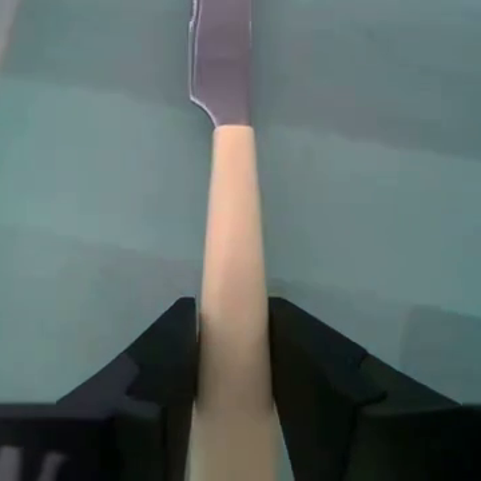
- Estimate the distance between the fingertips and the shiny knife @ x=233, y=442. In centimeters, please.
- I'd put it at 3.1cm.
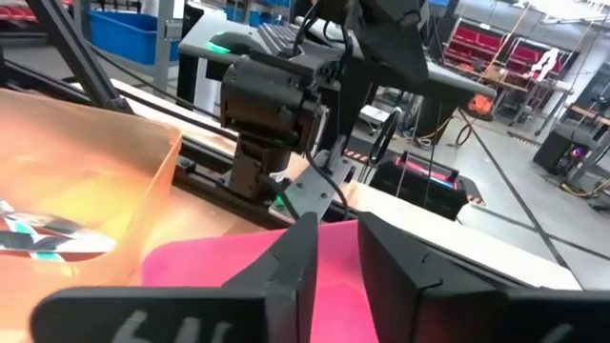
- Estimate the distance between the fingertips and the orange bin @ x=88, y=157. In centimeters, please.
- I'd put it at 32.2cm.
